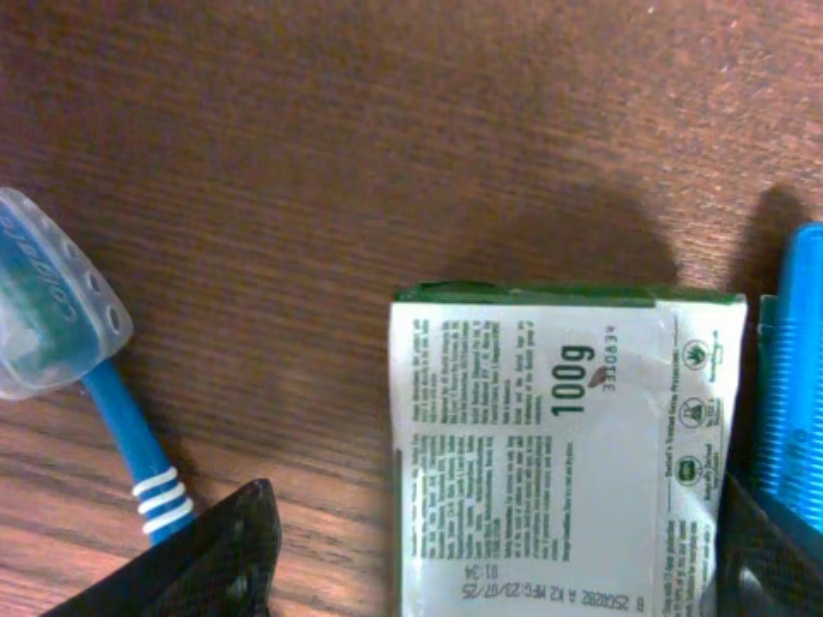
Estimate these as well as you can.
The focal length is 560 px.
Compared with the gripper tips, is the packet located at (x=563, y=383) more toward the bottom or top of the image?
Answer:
top
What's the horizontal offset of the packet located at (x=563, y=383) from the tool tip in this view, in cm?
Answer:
right by 1.4 cm
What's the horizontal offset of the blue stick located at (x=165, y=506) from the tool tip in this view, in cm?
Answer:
left by 5.8 cm
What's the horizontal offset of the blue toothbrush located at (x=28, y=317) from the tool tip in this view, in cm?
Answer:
left by 7.2 cm
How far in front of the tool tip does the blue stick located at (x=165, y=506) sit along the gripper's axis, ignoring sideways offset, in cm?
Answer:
~0.7 cm
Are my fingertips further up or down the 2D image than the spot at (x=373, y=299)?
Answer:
down
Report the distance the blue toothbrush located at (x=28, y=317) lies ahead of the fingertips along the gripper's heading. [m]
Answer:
~0.008 m
